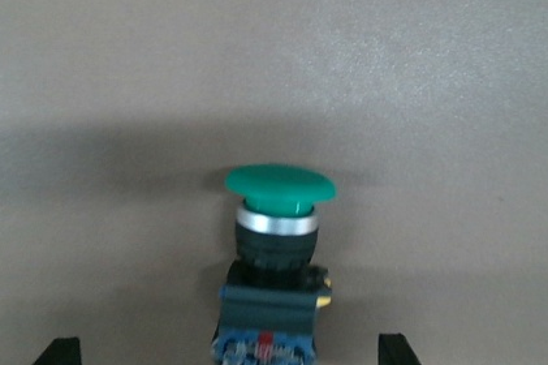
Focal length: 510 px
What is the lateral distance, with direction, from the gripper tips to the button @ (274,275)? 1.5 cm to the right
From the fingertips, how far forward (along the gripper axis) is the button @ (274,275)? 1.2 cm
